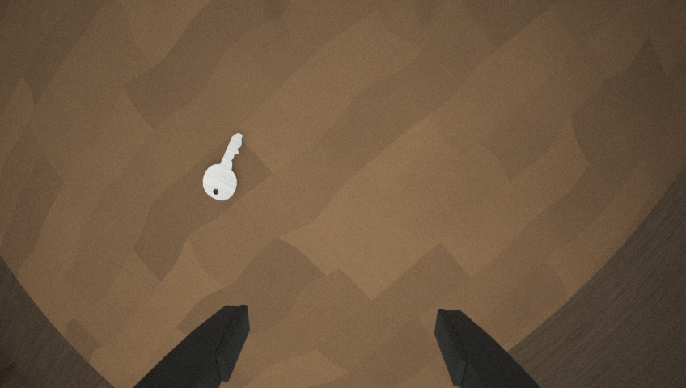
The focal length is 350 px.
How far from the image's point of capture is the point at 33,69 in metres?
0.19

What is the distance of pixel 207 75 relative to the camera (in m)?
0.19

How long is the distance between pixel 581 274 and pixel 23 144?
0.47 metres

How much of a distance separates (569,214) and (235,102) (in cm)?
23.9

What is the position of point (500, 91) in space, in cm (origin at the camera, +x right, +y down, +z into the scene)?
(9.8, -6.4, 19.6)

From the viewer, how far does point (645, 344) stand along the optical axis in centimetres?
137.5

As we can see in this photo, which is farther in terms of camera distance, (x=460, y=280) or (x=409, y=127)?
(x=460, y=280)

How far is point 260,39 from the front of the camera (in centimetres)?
19.0

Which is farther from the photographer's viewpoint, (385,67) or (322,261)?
(322,261)

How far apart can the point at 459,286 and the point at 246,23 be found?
0.721ft

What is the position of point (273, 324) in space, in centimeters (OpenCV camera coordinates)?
(-5.0, 9.2, 23.2)

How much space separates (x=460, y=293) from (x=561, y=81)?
0.16 metres

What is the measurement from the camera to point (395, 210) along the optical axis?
0.21m

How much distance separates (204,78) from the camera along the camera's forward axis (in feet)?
0.64

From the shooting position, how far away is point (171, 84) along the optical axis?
19.5 cm

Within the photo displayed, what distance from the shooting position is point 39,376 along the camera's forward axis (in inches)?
56.65

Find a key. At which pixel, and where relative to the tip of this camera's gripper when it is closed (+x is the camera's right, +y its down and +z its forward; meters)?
(223, 173), offset (-0.073, -0.053, 0.100)
